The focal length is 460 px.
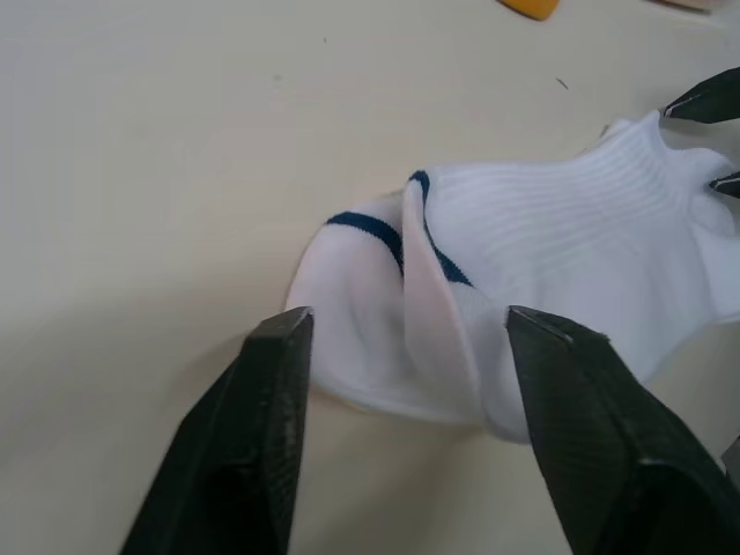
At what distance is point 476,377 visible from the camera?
10.1 centimetres

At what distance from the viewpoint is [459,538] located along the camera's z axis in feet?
0.317

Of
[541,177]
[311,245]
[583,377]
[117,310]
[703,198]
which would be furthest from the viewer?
[703,198]

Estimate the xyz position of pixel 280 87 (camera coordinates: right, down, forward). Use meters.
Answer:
(-0.026, -0.055, 0.133)

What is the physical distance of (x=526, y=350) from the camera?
0.287 ft

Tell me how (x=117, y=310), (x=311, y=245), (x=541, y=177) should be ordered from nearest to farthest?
(x=117, y=310), (x=311, y=245), (x=541, y=177)

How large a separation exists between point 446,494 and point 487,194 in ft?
0.266

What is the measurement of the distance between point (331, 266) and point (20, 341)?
0.063 metres

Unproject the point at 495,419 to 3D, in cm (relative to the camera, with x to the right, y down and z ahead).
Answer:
(2.9, 3.3, 10.5)

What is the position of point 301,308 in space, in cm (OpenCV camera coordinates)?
(-1.5, 0.7, 10.1)

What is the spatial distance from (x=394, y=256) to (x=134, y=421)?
6.5cm

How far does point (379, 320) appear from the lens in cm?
10.3

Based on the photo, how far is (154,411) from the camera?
8.7 centimetres

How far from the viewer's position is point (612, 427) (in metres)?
0.060

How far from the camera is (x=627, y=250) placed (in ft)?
0.536

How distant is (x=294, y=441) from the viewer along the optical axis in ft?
0.236

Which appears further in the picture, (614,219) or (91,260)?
(614,219)

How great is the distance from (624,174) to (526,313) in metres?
0.130

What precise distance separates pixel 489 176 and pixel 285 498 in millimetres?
107

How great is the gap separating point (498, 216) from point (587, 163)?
0.071m

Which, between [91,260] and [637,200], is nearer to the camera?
[91,260]

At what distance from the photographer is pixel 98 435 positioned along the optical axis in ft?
0.267

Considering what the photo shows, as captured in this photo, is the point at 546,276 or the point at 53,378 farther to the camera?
the point at 546,276
